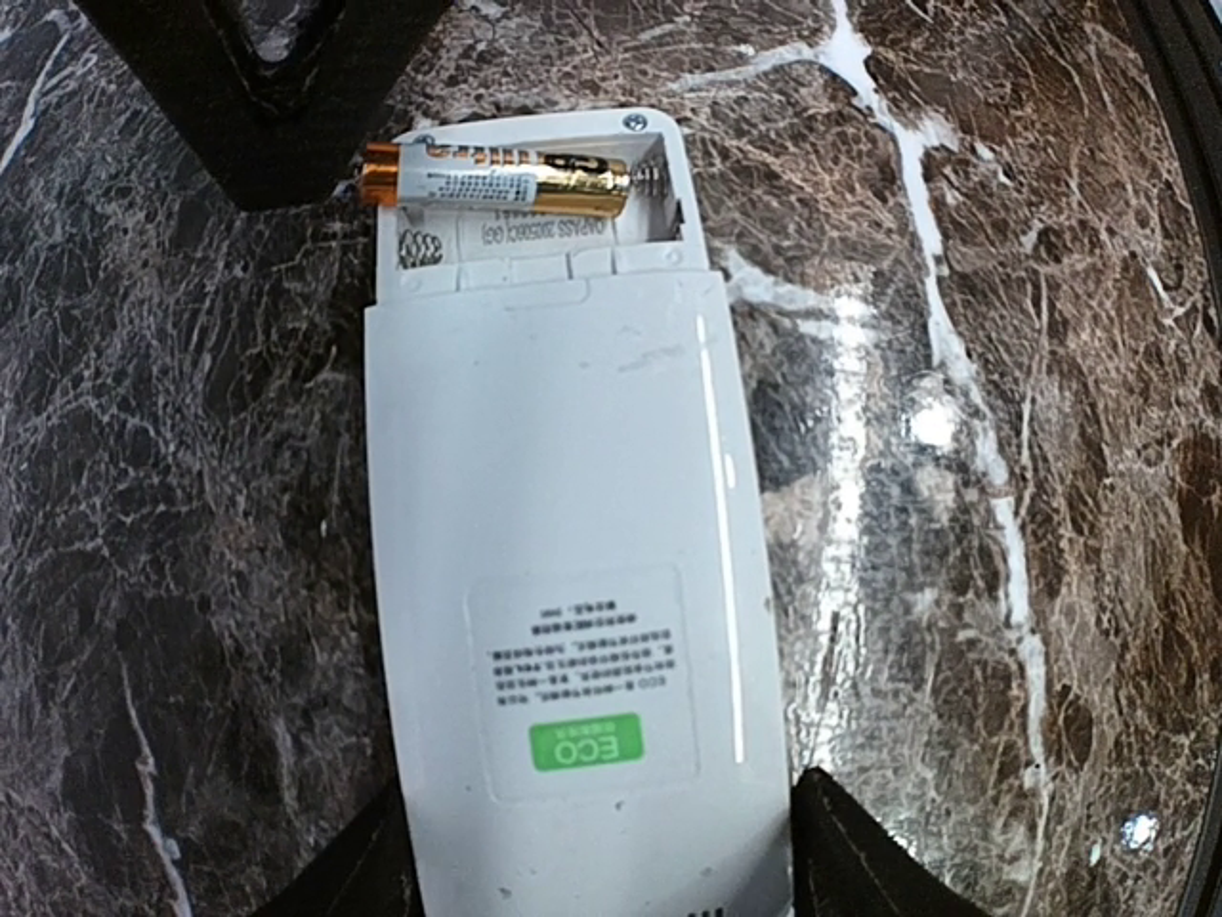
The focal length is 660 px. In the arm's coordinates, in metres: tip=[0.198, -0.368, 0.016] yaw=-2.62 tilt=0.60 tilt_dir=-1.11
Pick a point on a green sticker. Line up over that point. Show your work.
Green sticker: at (608, 740)
Spot straight below the gripper: (610, 808)
Gap right in the picture ≈ -0.001 m
Gap up in the picture ≈ 0.014 m
Picture right, in the arm's axes = (cos(yaw), sin(yaw)) = (cos(-2.62), sin(-2.62)) = (-0.867, -0.498)
Picture up, in the arm's axes = (-sin(yaw), cos(yaw)) = (0.498, -0.867)
Move = gap right × picture right + gap up × picture up = -0.001 × (-0.867, -0.498) + 0.014 × (0.498, -0.867) = (0.008, -0.012) m
Target = tip + move = (0.198, -0.368) + (0.008, -0.012) = (0.206, -0.380) m
Distance to move = √(0.008² + (-0.012)²) = 0.014 m
Lined up before moving (within 0.02 m)? 0.014 < 0.02, so yes
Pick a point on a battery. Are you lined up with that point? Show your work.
Battery: at (401, 172)
Spot straight below the gripper: (610, 808)
Gap right in the picture ≈ -0.030 m
Gap up in the picture ≈ 0.094 m
Picture right, in the arm's axes = (cos(yaw), sin(yaw)) = (cos(-2.62), sin(-2.62)) = (-0.867, -0.498)
Picture up, in the arm's axes = (-sin(yaw), cos(yaw)) = (0.498, -0.867)
Move = gap right × picture right + gap up × picture up = -0.030 × (-0.867, -0.498) + 0.094 × (0.498, -0.867) = (0.073, -0.067) m
Target = tip + move = (0.198, -0.368) + (0.073, -0.067) = (0.271, -0.435) m
Distance to move = √(0.073² + (-0.067)²) = 0.099 m
Lined up (within 0.02 m)? 0.099 ≥ 0.02, so no
